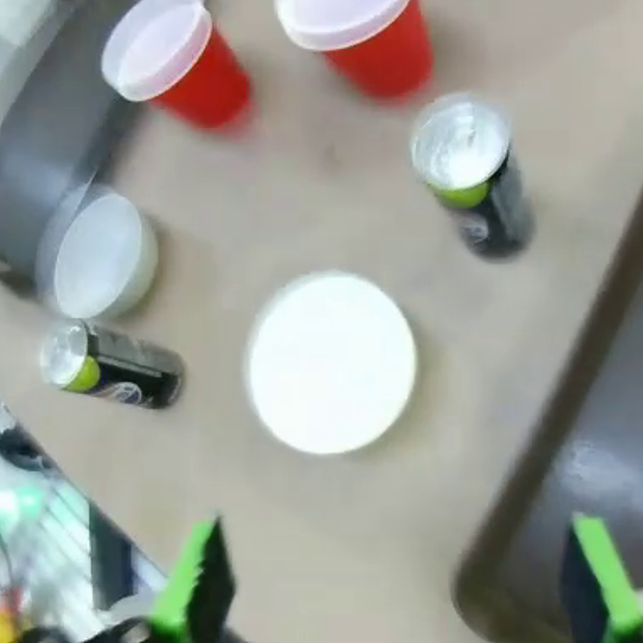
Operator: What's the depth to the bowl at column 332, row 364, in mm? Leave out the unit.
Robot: 392
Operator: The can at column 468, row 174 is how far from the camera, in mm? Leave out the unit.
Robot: 294
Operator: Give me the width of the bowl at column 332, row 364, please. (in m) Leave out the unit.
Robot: 0.116
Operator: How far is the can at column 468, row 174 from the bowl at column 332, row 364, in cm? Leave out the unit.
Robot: 15.7
